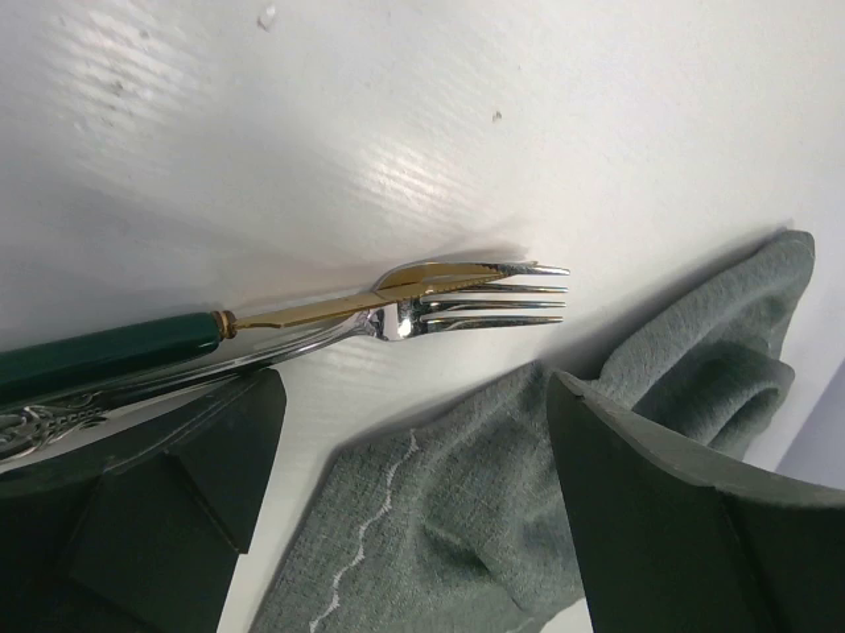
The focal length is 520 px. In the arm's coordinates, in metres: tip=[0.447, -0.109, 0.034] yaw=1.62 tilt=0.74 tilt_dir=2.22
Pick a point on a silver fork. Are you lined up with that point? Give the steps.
Silver fork: at (40, 425)
Going straight down, the gripper lands at: (368, 341)
Offset right in the picture ≈ -0.087 m
Offset up in the picture ≈ 0.011 m (measured parallel to the ground, though from here the point appears below the landing spot)
Picture right, in the arm's axes = (cos(yaw), sin(yaw)) = (cos(1.62), sin(1.62)) = (-0.049, 0.999)
Picture up, in the arm's axes = (-sin(yaw), cos(yaw)) = (-0.999, -0.049)
Move = offset right * picture right + offset up * picture up = -0.087 * (-0.049, 0.999) + 0.011 * (-0.999, -0.049) = (-0.007, -0.087) m
New position = tip + move = (0.447, -0.109) + (-0.007, -0.087) = (0.440, -0.196) m
Length of the move = sqrt((-0.007)^2 + (-0.087)^2) = 0.087 m
Lined up (within 0.02 m)? 0.087 >= 0.02, so no
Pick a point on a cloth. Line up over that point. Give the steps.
Cloth: at (436, 530)
Going straight down, the gripper lands at: (368, 341)
Offset right in the picture ≈ 0.020 m
Offset up in the picture ≈ -0.094 m
Picture right, in the arm's axes = (cos(yaw), sin(yaw)) = (cos(1.62), sin(1.62)) = (-0.049, 0.999)
Picture up, in the arm's axes = (-sin(yaw), cos(yaw)) = (-0.999, -0.049)
Move = offset right * picture right + offset up * picture up = 0.020 * (-0.049, 0.999) + (-0.094) * (-0.999, -0.049) = (0.093, 0.025) m
New position = tip + move = (0.447, -0.109) + (0.093, 0.025) = (0.540, -0.084) m
Length of the move = sqrt(0.093^2 + 0.025^2) = 0.096 m
Lined up to begin with (within 0.02 m)? 0.096 >= 0.02, so no
